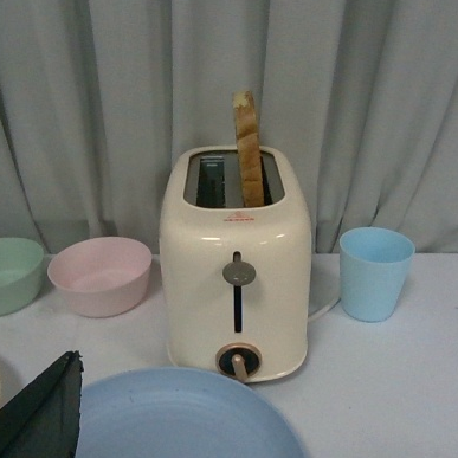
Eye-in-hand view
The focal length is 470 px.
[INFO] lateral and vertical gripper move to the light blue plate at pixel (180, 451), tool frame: left by 3.7 centimetres and down by 25.3 centimetres
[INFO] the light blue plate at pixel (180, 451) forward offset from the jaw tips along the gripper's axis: 16.4 centimetres
